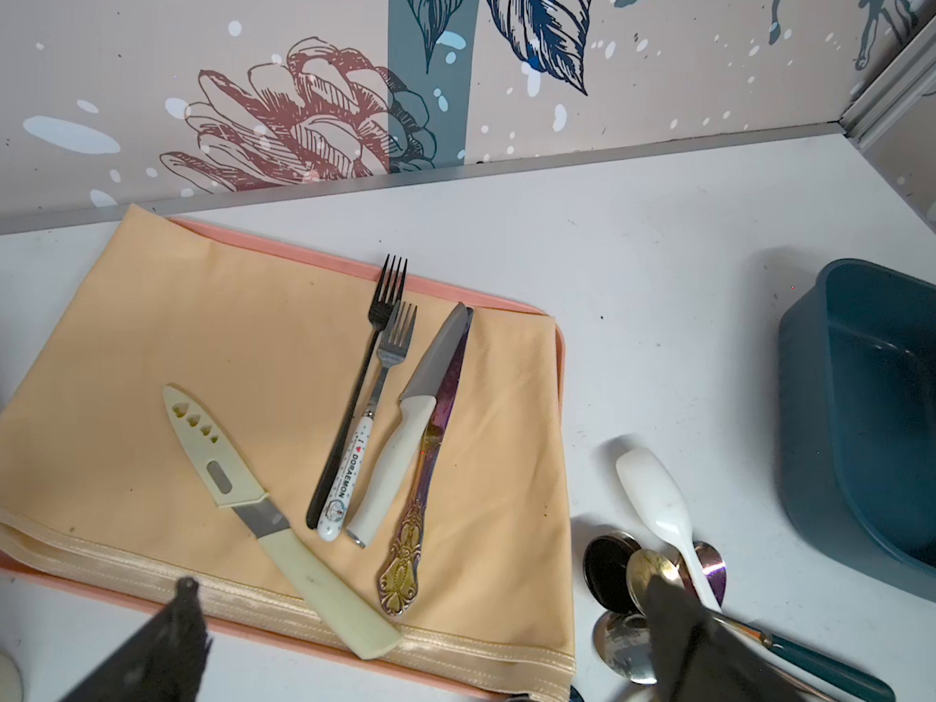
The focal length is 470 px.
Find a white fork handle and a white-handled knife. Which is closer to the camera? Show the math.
White fork handle: at (339, 495), depth ≈ 31.4 cm
White-handled knife: at (362, 627), depth ≈ 27.9 cm
Compare the depths: 27.9 < 31.4
Closer: white-handled knife
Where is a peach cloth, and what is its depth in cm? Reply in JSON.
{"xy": [86, 495], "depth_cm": 30.6}
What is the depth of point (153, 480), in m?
0.315
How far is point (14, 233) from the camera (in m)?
0.418
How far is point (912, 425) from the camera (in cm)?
39.8
